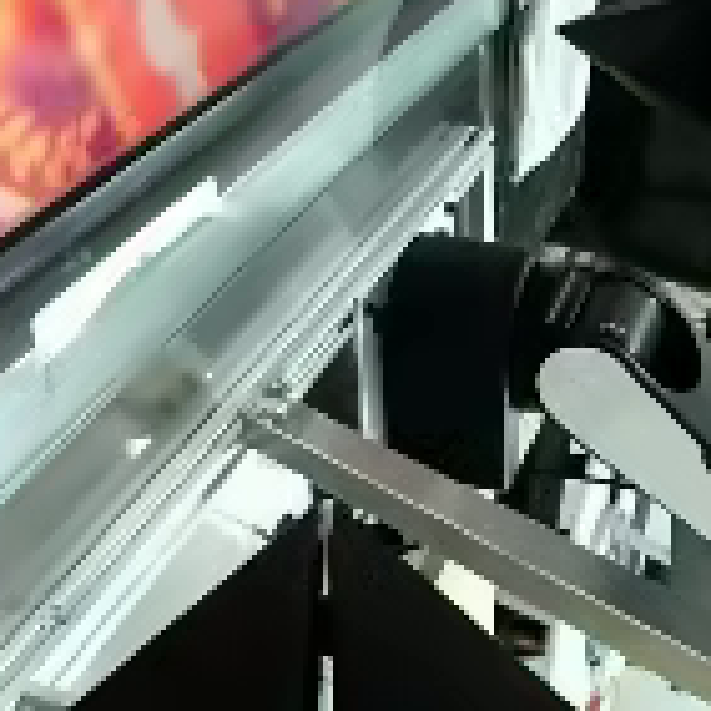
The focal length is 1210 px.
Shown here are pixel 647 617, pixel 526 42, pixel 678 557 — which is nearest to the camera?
pixel 647 617

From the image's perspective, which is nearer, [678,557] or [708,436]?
[708,436]

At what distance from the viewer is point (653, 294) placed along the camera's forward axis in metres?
0.653

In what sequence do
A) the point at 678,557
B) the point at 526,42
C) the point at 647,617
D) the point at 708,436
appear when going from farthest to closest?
1. the point at 678,557
2. the point at 526,42
3. the point at 708,436
4. the point at 647,617

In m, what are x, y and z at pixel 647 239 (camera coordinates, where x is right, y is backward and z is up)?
(0.392, -1.637, 0.156)

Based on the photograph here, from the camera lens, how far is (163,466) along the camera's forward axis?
50.6cm

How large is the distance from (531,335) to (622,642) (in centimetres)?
24.1

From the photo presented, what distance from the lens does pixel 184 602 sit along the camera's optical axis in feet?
1.727

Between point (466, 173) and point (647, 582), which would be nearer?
point (647, 582)

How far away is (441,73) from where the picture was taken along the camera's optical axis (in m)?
0.744

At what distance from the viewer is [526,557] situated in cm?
44.2

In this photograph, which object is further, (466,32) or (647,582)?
(466,32)

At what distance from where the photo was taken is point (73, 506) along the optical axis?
1.471 feet

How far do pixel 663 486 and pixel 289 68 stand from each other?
290mm

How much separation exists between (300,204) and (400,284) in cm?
10.2

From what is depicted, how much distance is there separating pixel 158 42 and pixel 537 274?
28.3 centimetres

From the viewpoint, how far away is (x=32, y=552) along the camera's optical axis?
0.428 m

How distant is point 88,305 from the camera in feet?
1.417

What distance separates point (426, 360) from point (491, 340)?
0.137 feet

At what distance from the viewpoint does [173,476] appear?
1.652 feet

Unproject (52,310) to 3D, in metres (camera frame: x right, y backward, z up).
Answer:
(-0.104, -0.415, 0.016)

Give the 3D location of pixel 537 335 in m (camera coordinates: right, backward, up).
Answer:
(0.096, -0.642, 0.011)

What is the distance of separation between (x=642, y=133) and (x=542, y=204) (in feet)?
2.085
